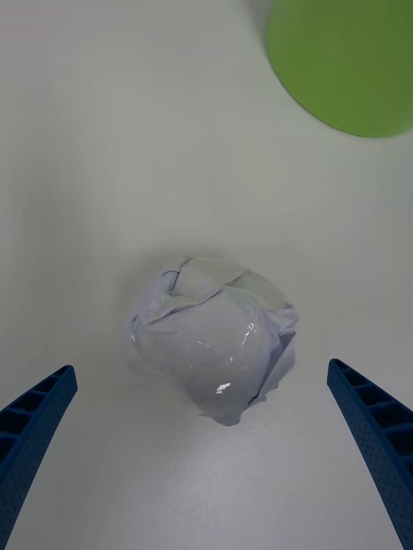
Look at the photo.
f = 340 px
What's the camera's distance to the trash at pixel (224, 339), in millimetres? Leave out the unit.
131

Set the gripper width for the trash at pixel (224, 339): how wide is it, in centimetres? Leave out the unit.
7.1

